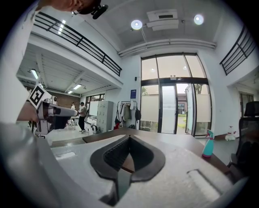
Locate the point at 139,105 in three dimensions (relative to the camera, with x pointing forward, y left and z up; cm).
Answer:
(281.6, -42.2, -1.5)

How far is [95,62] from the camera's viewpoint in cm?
166.2

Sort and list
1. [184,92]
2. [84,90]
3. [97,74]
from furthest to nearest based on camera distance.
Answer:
[84,90] > [184,92] > [97,74]

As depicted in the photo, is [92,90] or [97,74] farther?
[92,90]

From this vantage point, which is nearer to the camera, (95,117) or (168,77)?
(168,77)

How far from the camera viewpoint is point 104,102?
10.240 feet

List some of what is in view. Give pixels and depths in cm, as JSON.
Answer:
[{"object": "coat rack", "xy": [127, 110], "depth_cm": 246.8}]

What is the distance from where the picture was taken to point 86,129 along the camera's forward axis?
3117mm

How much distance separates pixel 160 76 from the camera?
2.635m

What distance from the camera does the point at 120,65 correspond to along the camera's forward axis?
338.1cm

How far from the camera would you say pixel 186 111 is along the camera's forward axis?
2.279 m

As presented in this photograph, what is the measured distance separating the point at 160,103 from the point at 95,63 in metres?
2.900

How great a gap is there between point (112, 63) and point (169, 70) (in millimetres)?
2839

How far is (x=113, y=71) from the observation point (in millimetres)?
2447

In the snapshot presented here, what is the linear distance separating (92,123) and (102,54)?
4144 millimetres

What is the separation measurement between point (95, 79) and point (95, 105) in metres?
2.465

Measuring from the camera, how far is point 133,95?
2855 millimetres

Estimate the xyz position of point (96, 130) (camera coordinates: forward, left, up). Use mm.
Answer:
(2831, 1775, -1300)
